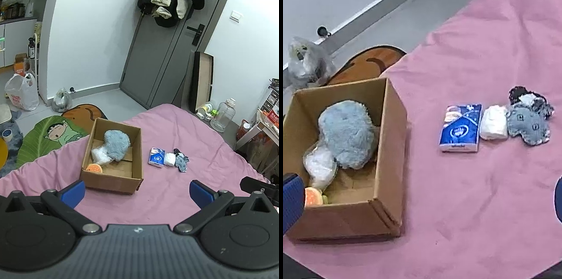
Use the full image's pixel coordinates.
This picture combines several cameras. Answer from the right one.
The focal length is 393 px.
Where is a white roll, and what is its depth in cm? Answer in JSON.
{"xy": [493, 122], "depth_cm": 52.1}
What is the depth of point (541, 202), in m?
0.435
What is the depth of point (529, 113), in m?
0.512
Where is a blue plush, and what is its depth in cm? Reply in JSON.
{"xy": [346, 135], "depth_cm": 50.9}
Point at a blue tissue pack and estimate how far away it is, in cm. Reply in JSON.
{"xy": [458, 127], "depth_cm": 53.8}
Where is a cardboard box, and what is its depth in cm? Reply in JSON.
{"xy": [388, 156], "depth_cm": 46.0}
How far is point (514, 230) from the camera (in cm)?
41.9
